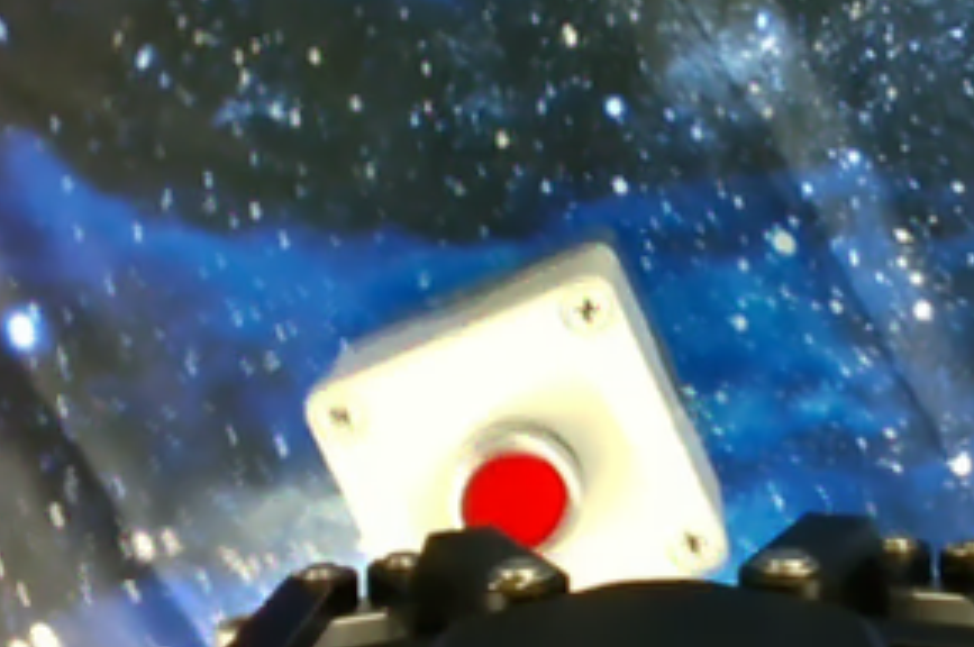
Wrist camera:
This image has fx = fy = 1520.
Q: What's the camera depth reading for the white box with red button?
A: 340 mm
